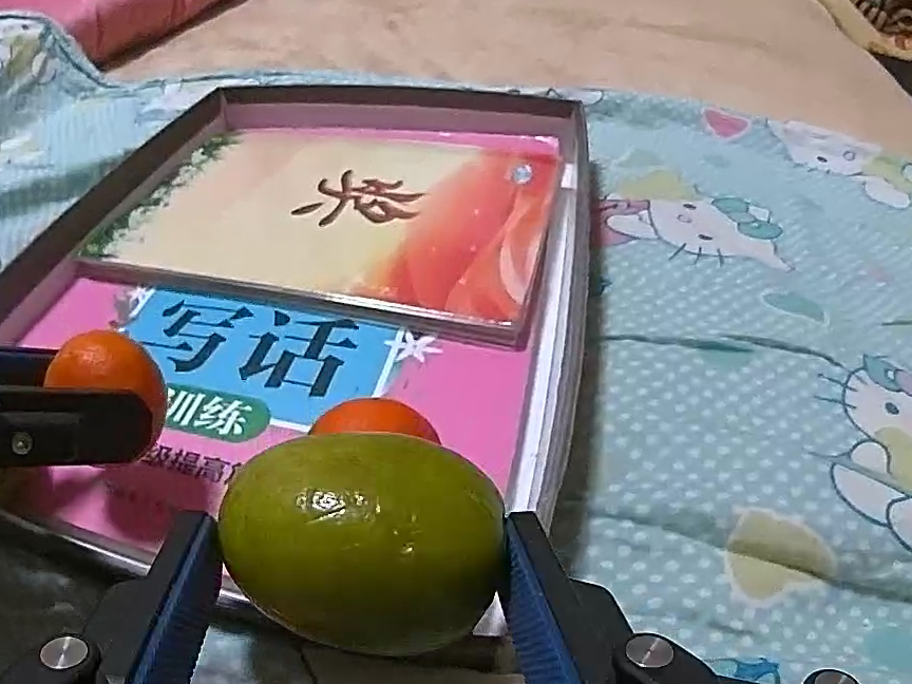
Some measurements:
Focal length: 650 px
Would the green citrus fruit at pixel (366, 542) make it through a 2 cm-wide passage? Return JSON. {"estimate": false}
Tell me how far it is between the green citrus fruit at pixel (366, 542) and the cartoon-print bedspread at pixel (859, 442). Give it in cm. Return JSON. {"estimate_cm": 17.9}
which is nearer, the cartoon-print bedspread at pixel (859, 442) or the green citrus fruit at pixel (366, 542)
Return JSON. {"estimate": "green citrus fruit"}
